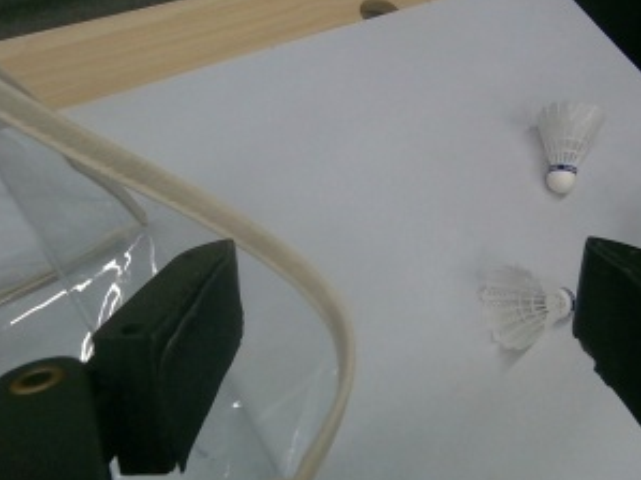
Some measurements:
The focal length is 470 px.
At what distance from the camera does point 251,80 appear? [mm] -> 419 millimetres
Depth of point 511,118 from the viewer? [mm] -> 458 millimetres
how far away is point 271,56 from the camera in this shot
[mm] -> 433 millimetres
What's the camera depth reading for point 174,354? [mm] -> 70 millimetres
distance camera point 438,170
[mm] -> 417 millimetres
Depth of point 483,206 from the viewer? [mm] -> 409 millimetres
